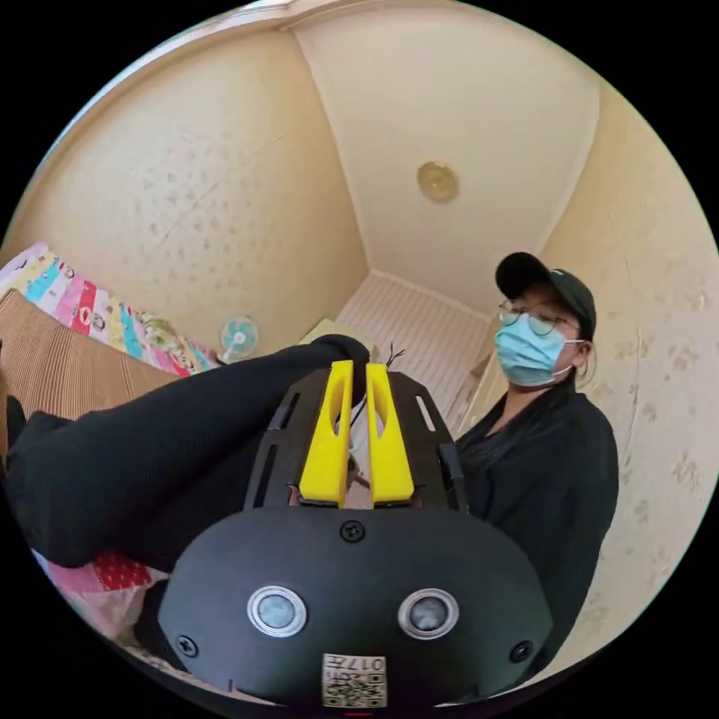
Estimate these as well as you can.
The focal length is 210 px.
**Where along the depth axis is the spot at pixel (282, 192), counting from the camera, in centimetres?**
Around 131.1 centimetres.

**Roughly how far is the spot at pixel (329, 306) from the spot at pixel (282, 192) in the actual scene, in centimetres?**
Just about 151.3 centimetres.

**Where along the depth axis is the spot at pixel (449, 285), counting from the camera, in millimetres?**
About 2554 millimetres.

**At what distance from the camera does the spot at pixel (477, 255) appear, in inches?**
About 72.9 inches.

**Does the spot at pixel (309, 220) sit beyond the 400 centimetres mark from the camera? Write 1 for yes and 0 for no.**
0

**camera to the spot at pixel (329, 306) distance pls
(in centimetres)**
It's roughly 265.7 centimetres from the lens.

